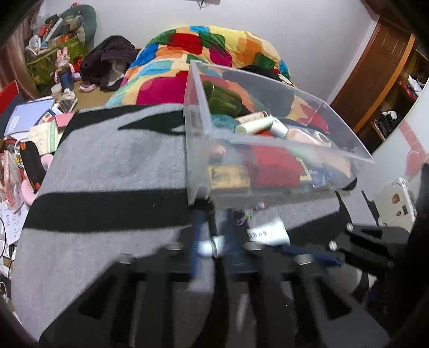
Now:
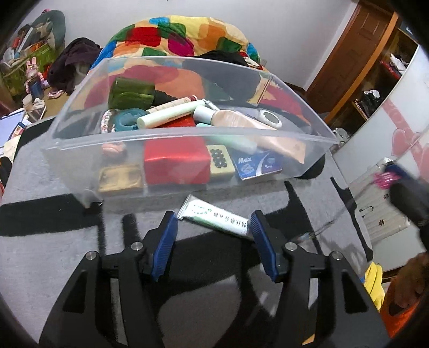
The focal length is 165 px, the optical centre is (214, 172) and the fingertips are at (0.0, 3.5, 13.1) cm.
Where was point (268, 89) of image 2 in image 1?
[318, 112]
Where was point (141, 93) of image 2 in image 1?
[226, 102]
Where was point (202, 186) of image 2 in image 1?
[288, 190]
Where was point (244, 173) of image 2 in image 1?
[314, 182]
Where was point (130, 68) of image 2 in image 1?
[211, 76]
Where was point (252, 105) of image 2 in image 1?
[303, 125]
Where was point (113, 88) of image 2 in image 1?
[209, 92]
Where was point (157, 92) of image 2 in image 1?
[240, 103]
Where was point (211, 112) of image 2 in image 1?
[285, 129]
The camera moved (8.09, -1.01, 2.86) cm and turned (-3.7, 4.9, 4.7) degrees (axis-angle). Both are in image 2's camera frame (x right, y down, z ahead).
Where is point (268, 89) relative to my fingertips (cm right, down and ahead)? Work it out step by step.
Same point in image 1: (318, 112)
Lens distortion: too large to triangulate
Estimated depth ≈ 23.9 cm
Right of the camera ≈ 8.9 cm
Down from the camera ≈ -13.9 cm
From the fingertips = (right, down, depth) − fingertips = (8.9, -13.9, 23.9) − (0.0, 3.5, 13.1) = (8.9, -17.4, 10.8) cm
Between the fingers? no
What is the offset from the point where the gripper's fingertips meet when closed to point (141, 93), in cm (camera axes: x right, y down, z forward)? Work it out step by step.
Same point in image 1: (226, 102)
Lens distortion: too large to triangulate
Estimated depth ≈ 16.2 cm
Right of the camera ≈ -8.4 cm
Down from the camera ≈ -9.2 cm
From the fingertips = (right, down, depth) − fingertips = (-8.4, -9.2, 16.2) − (0.0, 3.5, 13.1) = (-8.4, -12.7, 3.1) cm
Between the fingers? no
